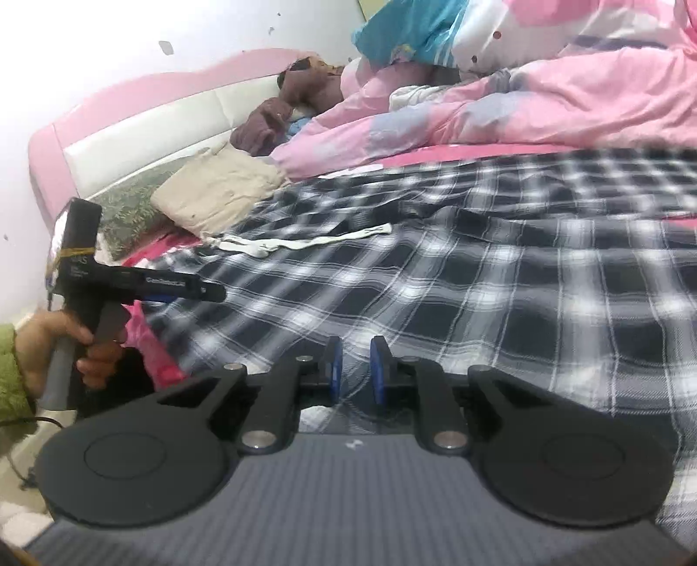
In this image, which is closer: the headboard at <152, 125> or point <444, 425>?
point <444, 425>
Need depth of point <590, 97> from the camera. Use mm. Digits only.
366
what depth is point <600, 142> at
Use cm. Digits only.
31
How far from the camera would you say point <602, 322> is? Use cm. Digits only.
11
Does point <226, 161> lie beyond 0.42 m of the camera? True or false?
true
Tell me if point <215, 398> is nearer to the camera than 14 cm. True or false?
true
